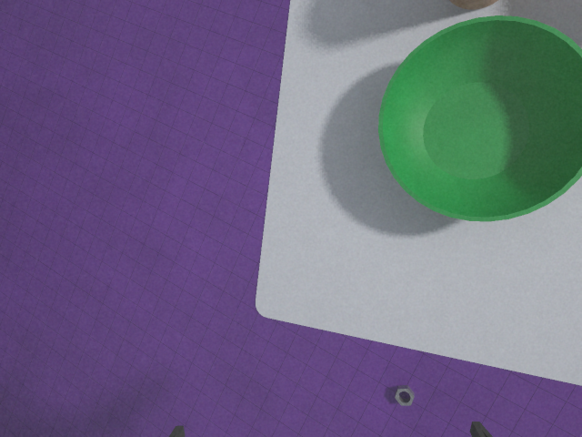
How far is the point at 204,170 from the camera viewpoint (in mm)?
351

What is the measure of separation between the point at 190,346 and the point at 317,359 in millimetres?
123

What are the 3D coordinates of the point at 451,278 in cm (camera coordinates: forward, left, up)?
(28.7, -12.3, -4.5)

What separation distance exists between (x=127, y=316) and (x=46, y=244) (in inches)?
4.99

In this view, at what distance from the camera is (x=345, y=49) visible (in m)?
0.31

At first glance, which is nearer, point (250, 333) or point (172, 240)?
point (250, 333)

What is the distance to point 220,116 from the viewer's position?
34.6cm

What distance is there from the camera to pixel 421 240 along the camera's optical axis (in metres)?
0.29

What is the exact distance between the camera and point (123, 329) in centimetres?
37.7

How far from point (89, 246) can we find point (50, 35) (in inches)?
9.12

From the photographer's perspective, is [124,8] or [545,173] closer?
[545,173]

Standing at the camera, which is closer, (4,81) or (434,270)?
(434,270)

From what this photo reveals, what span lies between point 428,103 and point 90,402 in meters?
0.43

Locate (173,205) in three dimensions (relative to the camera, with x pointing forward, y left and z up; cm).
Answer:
(36.0, 11.3, 1.3)

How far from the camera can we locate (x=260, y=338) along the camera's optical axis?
13.14 inches

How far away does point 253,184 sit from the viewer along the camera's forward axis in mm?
336

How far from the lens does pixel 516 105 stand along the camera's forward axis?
270 millimetres
